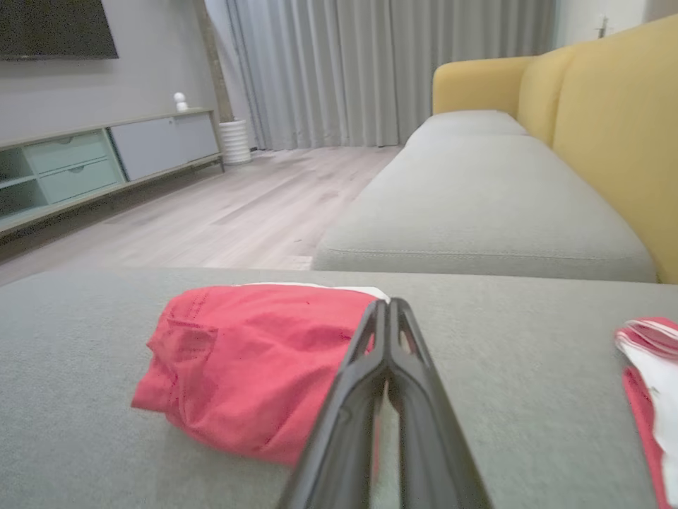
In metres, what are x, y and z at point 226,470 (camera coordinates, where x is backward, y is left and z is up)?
(-0.197, 0.065, -0.124)

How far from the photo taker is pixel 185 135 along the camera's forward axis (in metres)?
2.665

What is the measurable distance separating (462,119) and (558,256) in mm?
1638

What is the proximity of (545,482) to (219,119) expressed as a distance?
3574 mm

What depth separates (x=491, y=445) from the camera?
0.182m

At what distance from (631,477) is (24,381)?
0.440 metres

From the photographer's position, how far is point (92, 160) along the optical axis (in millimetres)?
2072

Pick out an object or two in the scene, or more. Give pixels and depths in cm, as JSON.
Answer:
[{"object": "dark screen", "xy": [16, 28], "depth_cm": 192.9}, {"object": "low cabinet", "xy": [73, 158], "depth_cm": 198.6}, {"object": "white ribbed cylinder", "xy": [235, 140], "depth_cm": 325.6}]

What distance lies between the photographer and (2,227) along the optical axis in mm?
1694

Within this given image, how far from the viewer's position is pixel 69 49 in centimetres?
217.8

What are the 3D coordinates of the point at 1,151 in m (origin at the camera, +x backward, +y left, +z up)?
(-1.733, 1.517, 0.461)

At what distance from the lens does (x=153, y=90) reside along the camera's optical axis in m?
2.754

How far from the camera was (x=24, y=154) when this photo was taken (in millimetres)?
1788

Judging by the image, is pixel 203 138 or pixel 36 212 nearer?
pixel 36 212

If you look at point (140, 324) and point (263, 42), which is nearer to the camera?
point (140, 324)

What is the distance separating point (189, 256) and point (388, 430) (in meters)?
1.459

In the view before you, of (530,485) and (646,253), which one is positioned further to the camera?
(646,253)

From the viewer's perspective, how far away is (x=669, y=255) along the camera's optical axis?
445 millimetres
